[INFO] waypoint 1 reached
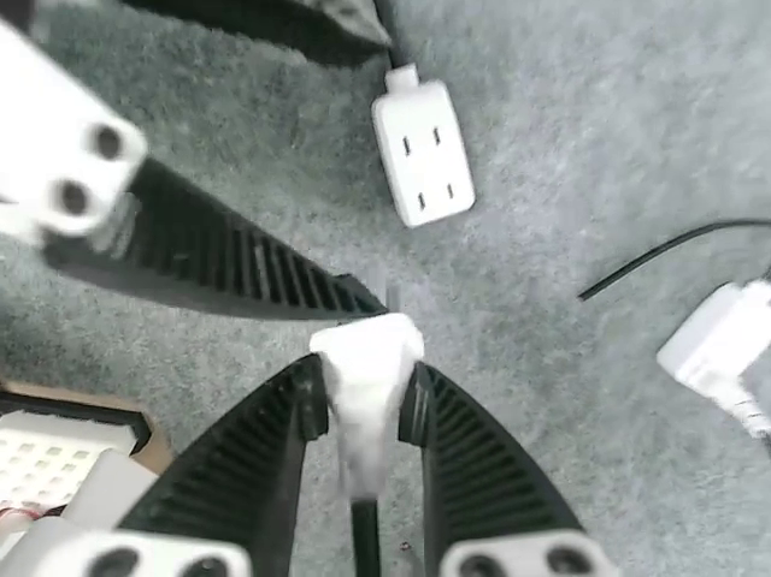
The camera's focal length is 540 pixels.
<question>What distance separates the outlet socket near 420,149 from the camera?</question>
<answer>20.4 cm.</answer>
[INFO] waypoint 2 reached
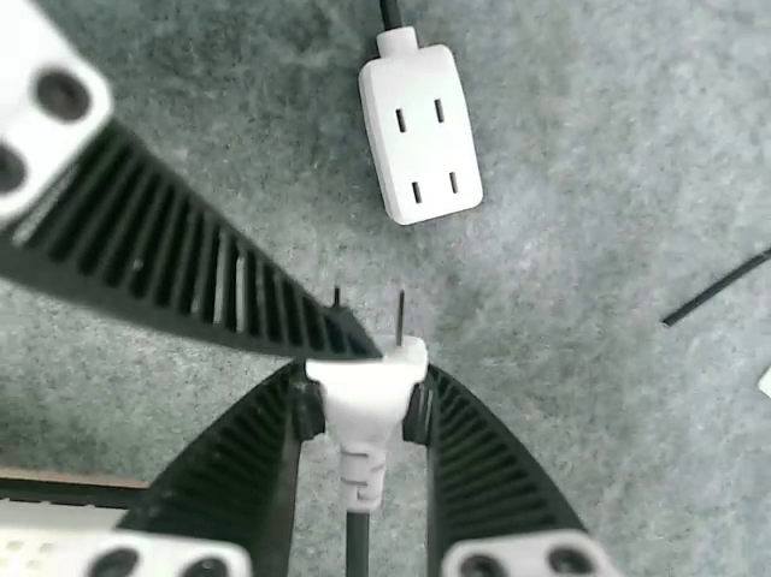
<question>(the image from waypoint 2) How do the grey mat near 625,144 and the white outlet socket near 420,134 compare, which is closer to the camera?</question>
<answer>The white outlet socket.</answer>
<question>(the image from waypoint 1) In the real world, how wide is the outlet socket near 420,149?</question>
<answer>3.1 cm.</answer>
